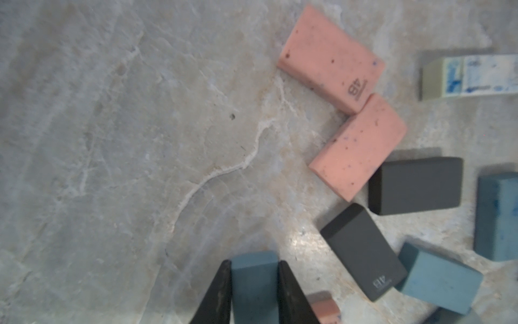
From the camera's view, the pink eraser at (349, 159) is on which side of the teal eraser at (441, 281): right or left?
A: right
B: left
B
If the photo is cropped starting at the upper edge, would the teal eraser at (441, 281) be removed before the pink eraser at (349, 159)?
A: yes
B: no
B
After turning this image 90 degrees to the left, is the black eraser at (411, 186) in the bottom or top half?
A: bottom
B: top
B
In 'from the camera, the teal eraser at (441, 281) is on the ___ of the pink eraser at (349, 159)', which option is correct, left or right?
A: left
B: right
B
